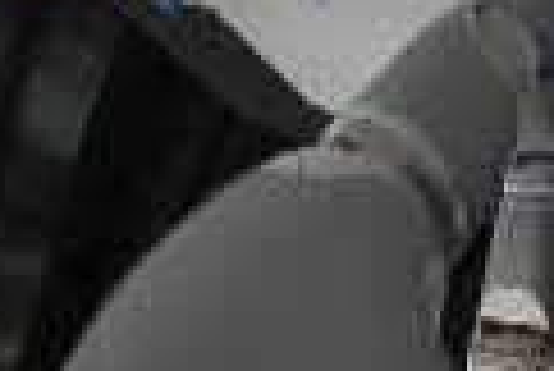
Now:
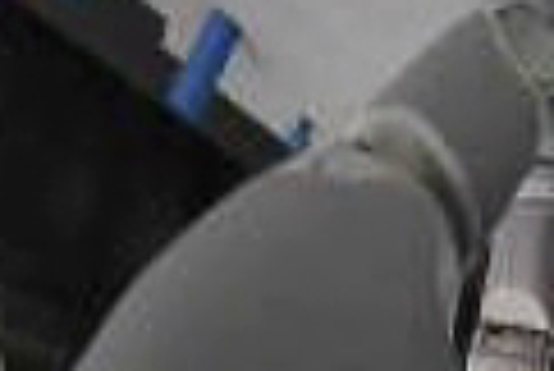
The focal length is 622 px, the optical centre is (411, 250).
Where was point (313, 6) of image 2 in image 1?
out of view
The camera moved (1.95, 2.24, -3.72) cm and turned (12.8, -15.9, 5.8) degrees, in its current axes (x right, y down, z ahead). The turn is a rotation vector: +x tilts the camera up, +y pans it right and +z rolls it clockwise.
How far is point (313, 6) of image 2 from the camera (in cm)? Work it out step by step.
In image 1: out of view, so can't triangulate
Estimated depth ≈ 20.9 cm
